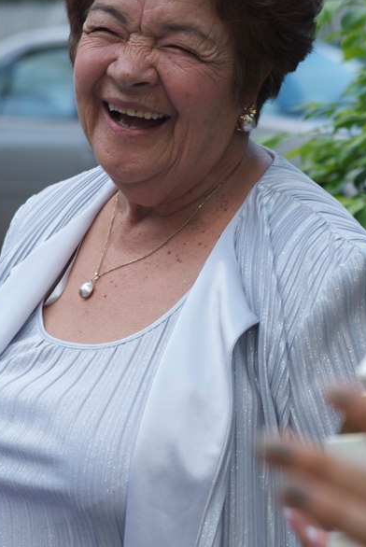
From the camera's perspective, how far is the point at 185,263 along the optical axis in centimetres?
240

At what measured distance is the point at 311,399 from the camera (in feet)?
6.88

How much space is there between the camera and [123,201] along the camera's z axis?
2.68m

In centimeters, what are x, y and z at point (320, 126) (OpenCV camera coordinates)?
(35, -37, 349)

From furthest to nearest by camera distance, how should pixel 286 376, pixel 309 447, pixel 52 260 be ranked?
pixel 52 260 → pixel 286 376 → pixel 309 447

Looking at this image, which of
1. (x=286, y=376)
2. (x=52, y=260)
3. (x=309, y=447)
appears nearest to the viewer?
(x=309, y=447)

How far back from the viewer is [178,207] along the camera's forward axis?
248cm

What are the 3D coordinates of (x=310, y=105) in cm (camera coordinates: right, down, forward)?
(32, -42, 338)

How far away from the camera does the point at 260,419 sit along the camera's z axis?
7.07ft

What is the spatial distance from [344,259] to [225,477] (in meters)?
0.39

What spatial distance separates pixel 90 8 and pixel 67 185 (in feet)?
1.55

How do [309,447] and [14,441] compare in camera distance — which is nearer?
[309,447]

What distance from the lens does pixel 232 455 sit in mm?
2127

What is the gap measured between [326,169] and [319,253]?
3.40 ft

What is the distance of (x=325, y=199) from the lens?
7.69ft

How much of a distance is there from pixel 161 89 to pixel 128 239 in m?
0.33

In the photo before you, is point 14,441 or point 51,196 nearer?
point 14,441

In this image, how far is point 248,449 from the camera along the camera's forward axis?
2.13 m

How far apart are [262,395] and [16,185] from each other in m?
7.82

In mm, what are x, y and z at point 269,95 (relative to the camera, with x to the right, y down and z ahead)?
(159, -328, 2529)

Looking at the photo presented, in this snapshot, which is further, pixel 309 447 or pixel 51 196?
pixel 51 196

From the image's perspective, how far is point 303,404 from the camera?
2.10 m

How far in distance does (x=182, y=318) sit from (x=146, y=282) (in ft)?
0.70
